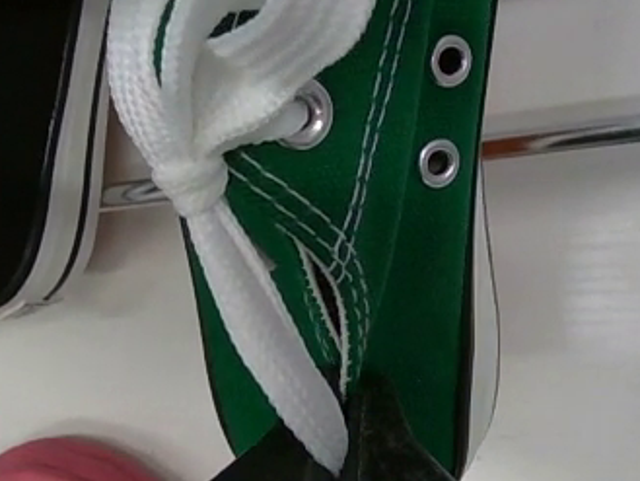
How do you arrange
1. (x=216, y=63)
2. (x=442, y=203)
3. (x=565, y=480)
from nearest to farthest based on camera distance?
(x=216, y=63)
(x=442, y=203)
(x=565, y=480)

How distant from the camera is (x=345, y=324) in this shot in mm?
130

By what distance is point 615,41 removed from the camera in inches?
9.38

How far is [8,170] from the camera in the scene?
0.24 metres

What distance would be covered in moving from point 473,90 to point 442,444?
0.214 ft

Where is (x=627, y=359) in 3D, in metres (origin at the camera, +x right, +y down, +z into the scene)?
(0.097, 0.037, 0.231)

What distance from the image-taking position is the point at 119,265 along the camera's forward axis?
1.018 ft

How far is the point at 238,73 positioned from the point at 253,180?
2.2cm

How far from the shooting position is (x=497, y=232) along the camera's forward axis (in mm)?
250

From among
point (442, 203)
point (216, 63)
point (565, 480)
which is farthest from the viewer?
point (565, 480)

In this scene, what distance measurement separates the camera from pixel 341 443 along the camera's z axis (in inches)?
4.00

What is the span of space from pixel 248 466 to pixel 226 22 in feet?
0.19

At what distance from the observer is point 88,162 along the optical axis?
0.869 feet

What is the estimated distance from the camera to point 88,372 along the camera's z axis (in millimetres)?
314

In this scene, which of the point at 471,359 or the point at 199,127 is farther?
the point at 471,359

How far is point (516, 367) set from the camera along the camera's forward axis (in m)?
0.24

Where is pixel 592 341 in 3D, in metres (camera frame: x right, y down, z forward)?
(0.087, 0.032, 0.235)

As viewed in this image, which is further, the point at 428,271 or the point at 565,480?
the point at 565,480

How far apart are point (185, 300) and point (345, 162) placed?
18.4cm

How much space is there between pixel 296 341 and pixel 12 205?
160 mm

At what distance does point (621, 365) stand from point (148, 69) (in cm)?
18.3

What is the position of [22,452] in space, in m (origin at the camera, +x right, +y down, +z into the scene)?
(-0.115, 0.082, 0.298)

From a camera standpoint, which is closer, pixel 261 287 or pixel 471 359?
pixel 261 287
